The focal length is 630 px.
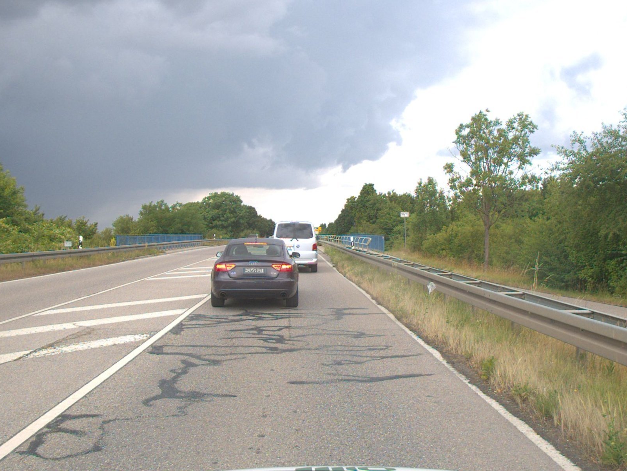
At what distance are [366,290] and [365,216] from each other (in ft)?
207

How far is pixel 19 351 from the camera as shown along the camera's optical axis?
8244 mm

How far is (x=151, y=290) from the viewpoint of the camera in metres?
16.9

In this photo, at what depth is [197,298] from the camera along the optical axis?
1512cm

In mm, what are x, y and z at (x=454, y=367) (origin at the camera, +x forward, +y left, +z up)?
(7369, -1641, -1461)

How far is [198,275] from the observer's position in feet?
75.5

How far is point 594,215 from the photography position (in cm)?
1643

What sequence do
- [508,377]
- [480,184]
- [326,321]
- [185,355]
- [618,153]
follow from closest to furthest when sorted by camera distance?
[508,377] → [185,355] → [326,321] → [618,153] → [480,184]

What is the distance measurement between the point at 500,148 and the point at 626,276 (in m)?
10.6

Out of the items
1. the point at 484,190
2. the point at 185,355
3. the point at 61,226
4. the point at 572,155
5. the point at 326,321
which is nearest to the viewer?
the point at 185,355

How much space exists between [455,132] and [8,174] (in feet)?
73.4

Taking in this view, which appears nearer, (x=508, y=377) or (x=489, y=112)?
(x=508, y=377)

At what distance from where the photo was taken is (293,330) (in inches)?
398

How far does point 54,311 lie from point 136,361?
560 centimetres

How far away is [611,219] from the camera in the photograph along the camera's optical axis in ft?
50.8

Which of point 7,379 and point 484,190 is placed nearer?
point 7,379

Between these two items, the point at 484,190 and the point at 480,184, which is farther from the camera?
the point at 480,184

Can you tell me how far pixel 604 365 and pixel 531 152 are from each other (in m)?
20.1

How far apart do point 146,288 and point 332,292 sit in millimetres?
5189

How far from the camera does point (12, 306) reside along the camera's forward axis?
13.2 metres

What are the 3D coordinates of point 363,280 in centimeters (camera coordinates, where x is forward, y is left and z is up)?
(1901, -149, -129)

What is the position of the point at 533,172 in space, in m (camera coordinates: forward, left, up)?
(25.84, -8.99, 2.45)

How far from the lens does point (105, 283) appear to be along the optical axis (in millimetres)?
19194
